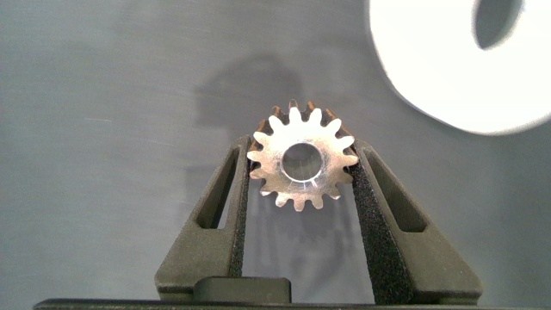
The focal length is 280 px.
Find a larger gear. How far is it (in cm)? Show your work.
Pixel: (306, 133)
Edges: (259, 126), (339, 182)
Size in the image = sqrt((339 - 259)^2 + (182 - 126)^2) = 98 px
Actual size: about 3.8 cm
Depth = focal length * actual size / size in the image = 280 * 3.8 / 98 = 10.9 cm
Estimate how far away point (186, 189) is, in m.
0.18
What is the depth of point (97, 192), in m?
0.17
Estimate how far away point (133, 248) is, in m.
0.18
